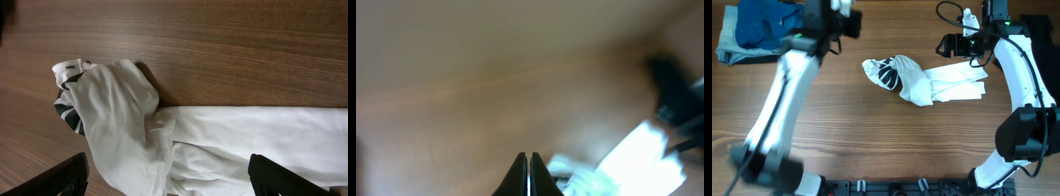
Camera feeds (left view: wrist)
| sideways offset of the shirt seen at [218, 142] from fingertips | Right: 0.063 m. |
| forward gap from the gripper tips along the tool axis to the shirt seen at [218, 142] | 0.125 m. |
